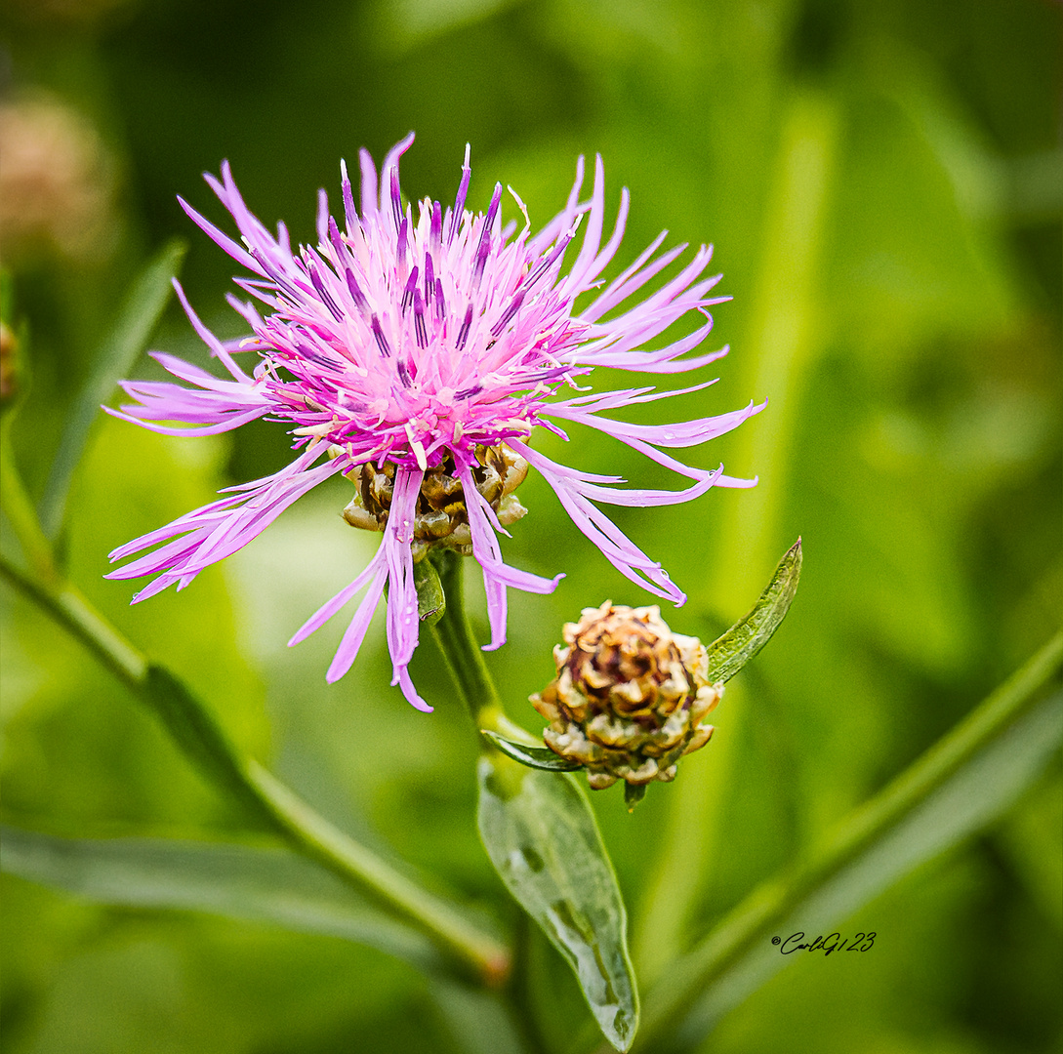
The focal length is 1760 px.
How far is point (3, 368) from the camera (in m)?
0.139
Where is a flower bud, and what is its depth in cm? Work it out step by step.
Position in the image: (628, 696)
Endpoints: (625, 607), (630, 786)
Size in pixels = √((630 - 625)² + (786 - 607)²) = 179 px
True size ≈ 1.2 cm
Depth = focal length · true size / size in pixels = 1760 · 1.2 / 179 = 11.8 cm
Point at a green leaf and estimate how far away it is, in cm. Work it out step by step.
Position in the image: (108, 375)
Endpoints: (40, 522), (175, 239)
Size in pixels = √((175 - 40)² + (522 - 239)²) = 314 px
True size ≈ 2.5 cm
Depth = focal length · true size / size in pixels = 1760 · 2.5 / 314 = 14.0 cm
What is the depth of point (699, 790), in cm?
17.5
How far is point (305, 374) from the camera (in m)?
0.127
